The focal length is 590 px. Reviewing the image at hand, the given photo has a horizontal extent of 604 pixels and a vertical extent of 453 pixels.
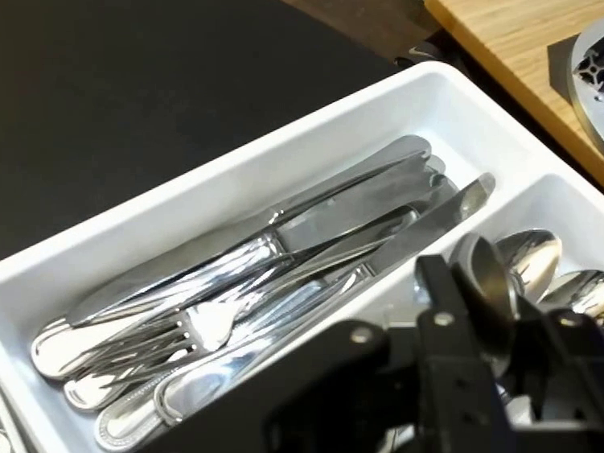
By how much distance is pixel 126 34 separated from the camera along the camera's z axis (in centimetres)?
39.6

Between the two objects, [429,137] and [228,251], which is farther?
[429,137]

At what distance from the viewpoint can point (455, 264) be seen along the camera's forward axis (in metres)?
0.162

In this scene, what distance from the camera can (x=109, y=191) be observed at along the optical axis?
0.325 m

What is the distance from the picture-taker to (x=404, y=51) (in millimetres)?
1596

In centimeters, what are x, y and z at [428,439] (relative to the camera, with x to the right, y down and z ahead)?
(1.9, 3.2, 8.5)

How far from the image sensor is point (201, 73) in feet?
1.264

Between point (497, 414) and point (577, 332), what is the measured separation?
0.042 m

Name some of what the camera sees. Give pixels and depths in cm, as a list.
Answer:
- shiny silver spoons [594,289]: 29.8 cm
- slender silver metal spoon [481,289]: 14.6 cm

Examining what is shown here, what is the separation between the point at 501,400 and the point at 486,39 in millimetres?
446

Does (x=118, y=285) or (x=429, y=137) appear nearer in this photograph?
(x=118, y=285)

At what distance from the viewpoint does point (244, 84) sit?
0.385 metres

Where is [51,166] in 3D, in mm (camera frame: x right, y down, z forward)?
(-132, -31, 329)

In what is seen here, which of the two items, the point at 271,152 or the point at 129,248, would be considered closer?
the point at 129,248

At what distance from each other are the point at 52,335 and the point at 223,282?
75 millimetres

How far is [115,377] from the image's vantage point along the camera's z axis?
25.5 cm

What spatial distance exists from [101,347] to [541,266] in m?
0.217

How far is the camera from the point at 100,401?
0.817 feet
